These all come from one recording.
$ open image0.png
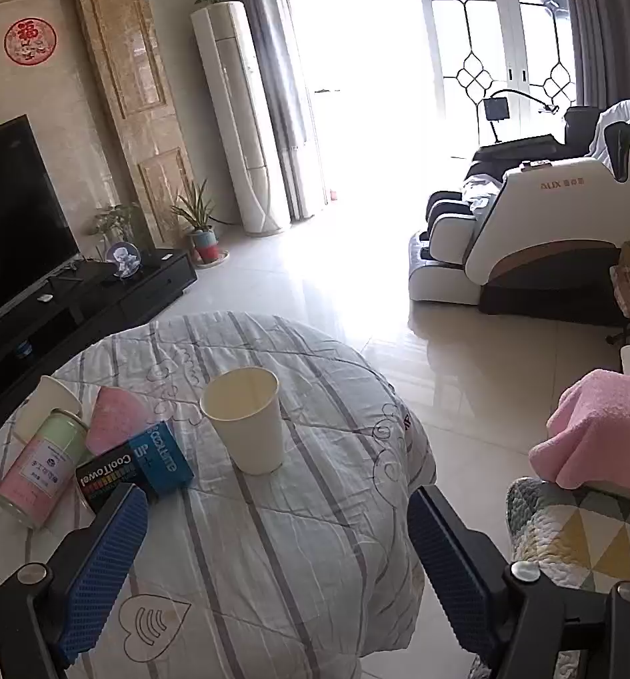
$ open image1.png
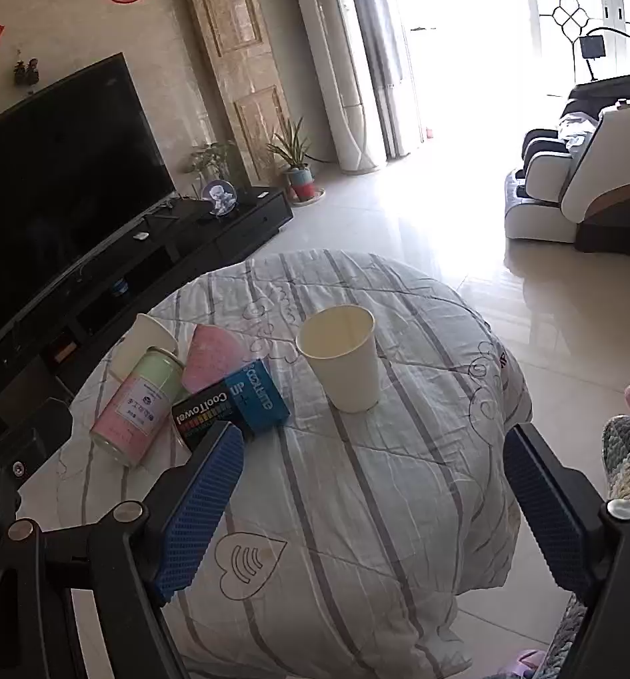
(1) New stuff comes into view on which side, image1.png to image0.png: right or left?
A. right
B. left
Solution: A
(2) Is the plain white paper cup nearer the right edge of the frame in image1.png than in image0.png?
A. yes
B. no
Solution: A
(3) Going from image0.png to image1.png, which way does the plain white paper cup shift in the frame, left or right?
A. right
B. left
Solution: A
